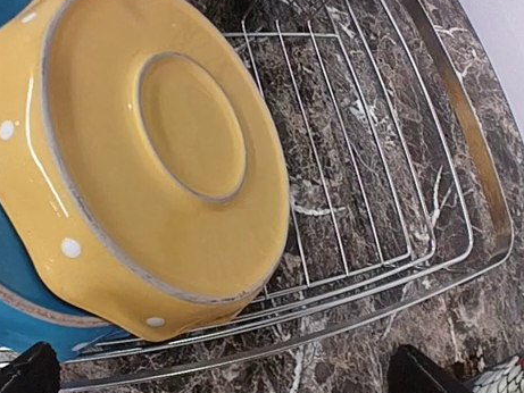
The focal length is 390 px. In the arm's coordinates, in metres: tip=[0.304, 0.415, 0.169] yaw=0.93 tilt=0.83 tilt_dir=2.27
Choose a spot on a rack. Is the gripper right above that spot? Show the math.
Rack: at (399, 222)
Spot straight below the gripper: (169, 338)
Offset right in the image ≈ 0.186 m
Offset up in the image ≈ 0.084 m
Image right, in the arm's axes = (cos(yaw), sin(yaw)) = (cos(0.93), sin(0.93)) = (0.598, 0.802)
Image up, in the arm's axes = (-sin(yaw), cos(yaw)) = (-0.802, 0.598)
Move = offset right × image right + offset up × image up = 0.186 × (0.598, 0.802) + 0.084 × (-0.802, 0.598) = (0.044, 0.199) m
New position = tip + move = (0.304, 0.415) + (0.044, 0.199) = (0.348, 0.614) m
Length of the move = √(0.044² + 0.199²) = 0.204 m
Lined up (within 0.02 m)? 0.204 ≥ 0.02, so no
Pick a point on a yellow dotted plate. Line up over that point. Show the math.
Yellow dotted plate: at (132, 157)
Spot straight below the gripper: (169, 338)
Offset right in the image ≈ -0.027 m
Offset up in the image ≈ 0.075 m
Image right, in the arm's axes = (cos(yaw), sin(yaw)) = (cos(0.93), sin(0.93)) = (0.598, 0.802)
Image up, in the arm's axes = (-sin(yaw), cos(yaw)) = (-0.802, 0.598)
Move = offset right × image right + offset up × image up = -0.027 × (0.598, 0.802) + 0.075 × (-0.802, 0.598) = (-0.076, 0.023) m
New position = tip + move = (0.304, 0.415) + (-0.076, 0.023) = (0.228, 0.438) m
Length of the move = √((-0.076)² + 0.023²) = 0.079 m
Lined up before the move (within 0.02 m)? 0.079 ≥ 0.02, so no
